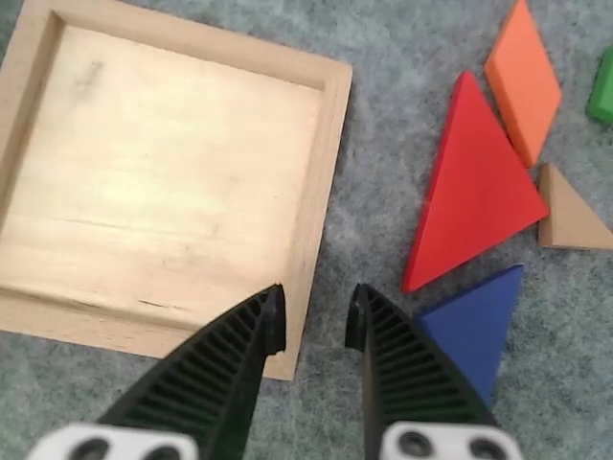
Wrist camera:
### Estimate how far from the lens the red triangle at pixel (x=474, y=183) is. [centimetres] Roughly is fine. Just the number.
17

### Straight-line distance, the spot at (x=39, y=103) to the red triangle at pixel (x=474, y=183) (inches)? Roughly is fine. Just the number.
7

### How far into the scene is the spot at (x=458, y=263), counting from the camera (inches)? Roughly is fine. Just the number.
7

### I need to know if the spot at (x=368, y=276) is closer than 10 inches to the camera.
yes

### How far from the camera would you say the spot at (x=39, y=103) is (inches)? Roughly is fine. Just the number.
6

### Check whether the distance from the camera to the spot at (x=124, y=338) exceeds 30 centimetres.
no

